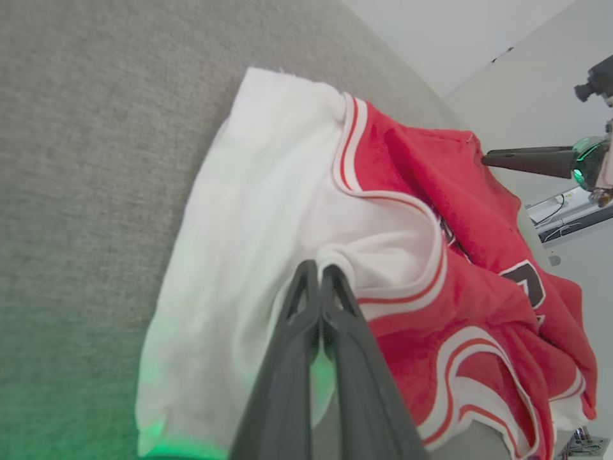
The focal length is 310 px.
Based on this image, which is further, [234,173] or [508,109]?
[508,109]

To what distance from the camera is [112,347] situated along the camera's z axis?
8.0 cm

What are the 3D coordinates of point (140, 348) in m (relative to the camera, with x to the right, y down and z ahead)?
(-0.043, 0.031, 0.083)

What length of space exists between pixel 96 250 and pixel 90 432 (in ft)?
0.14

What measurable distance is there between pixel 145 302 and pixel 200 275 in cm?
1.7

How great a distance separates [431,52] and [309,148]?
0.61m

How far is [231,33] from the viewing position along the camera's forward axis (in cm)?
14.6

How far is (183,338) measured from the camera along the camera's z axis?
0.293ft

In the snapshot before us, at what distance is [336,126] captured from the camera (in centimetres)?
15.4

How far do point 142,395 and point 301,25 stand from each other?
212 mm

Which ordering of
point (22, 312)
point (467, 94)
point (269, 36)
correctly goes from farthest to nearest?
point (467, 94) > point (269, 36) > point (22, 312)

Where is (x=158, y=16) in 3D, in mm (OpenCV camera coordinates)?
(-59, -85, 121)

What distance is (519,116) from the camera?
0.80 metres

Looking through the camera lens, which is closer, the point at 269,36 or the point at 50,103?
the point at 50,103

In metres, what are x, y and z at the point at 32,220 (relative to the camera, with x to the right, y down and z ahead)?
(-0.066, -0.002, 0.076)

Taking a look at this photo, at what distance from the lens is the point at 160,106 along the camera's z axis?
107mm

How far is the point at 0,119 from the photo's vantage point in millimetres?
78

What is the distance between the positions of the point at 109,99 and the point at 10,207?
43 millimetres

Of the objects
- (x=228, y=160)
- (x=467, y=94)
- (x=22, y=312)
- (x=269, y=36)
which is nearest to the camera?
(x=22, y=312)

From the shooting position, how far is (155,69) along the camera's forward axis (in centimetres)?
11.1

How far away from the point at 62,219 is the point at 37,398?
0.135 ft

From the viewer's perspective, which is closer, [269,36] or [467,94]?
[269,36]

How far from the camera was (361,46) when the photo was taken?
0.827ft
